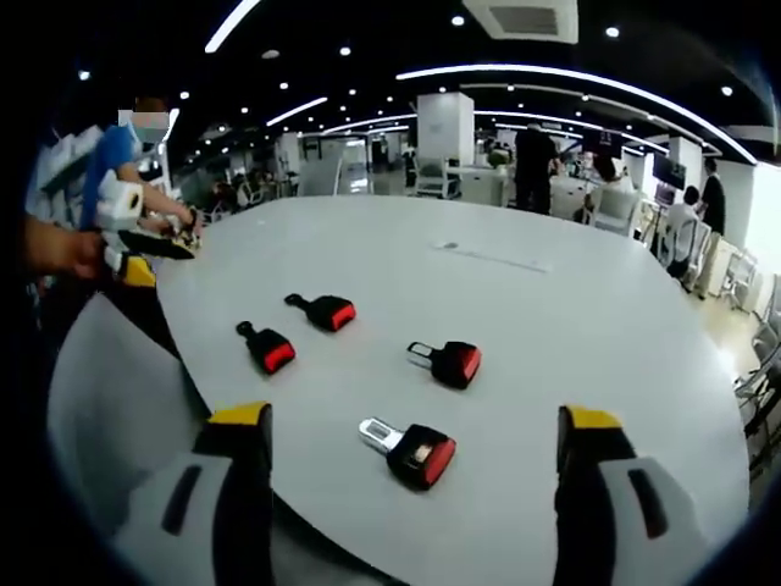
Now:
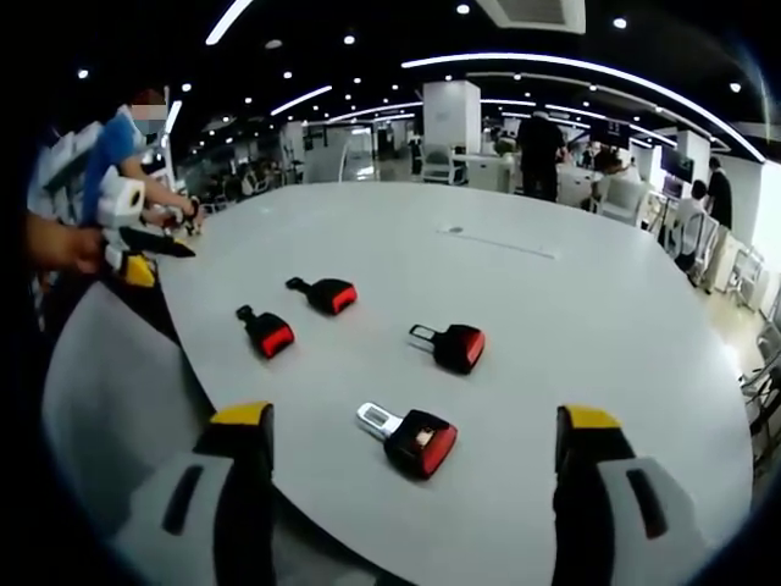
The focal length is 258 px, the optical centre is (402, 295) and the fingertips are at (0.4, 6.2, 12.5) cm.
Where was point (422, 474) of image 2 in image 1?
[423, 485]
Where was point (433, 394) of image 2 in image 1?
[432, 409]
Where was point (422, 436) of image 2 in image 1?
[423, 449]
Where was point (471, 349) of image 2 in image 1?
[468, 365]
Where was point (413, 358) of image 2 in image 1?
[411, 374]
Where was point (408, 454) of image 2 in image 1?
[411, 466]
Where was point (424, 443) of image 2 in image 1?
[424, 456]
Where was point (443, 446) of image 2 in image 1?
[443, 458]
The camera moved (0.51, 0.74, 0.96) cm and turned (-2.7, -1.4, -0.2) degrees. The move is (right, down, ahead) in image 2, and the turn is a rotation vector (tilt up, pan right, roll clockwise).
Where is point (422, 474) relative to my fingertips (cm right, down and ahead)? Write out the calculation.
Same point in image 1: (423, 485)
Lens distortion: too large to triangulate
Depth by eye ≈ 16.3 cm
Right of the camera ≈ 1.5 cm
Down from the camera ≈ 13.7 cm
Offset = (right, down, depth) - fingertips = (1.5, 13.7, 16.3) - (0.4, 6.2, 12.5) = (1.1, 7.5, 3.8) cm
Between the fingers? no
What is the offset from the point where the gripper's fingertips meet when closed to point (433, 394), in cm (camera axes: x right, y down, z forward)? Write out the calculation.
Same point in image 1: (432, 409)
Lens distortion: small
With the camera's turn undone = (432, 409) rotated by (2.7, 1.4, 0.2) degrees = (437, 395)
Disparity in x = 437 - 433 = 4 px, too small to triangulate
Depth by eye ≈ 24.5 cm
Right of the camera ≈ 3.1 cm
Down from the camera ≈ 10.0 cm
Offset = (right, down, depth) - fingertips = (3.1, 10.0, 24.5) - (0.4, 6.2, 12.5) = (2.7, 3.8, 12.0) cm
Between the fingers? no
